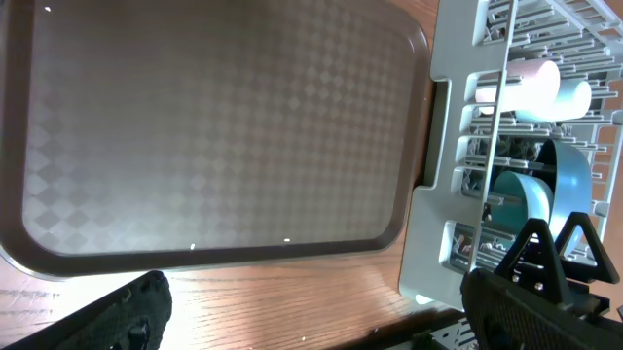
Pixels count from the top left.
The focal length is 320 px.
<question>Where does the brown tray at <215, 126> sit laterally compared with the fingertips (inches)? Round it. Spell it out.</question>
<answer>Left: four inches.</answer>
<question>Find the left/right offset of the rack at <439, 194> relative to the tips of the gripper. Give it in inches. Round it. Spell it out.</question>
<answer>Right: six inches.</answer>
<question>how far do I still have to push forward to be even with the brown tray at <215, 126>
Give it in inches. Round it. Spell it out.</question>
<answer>Eight inches.</answer>
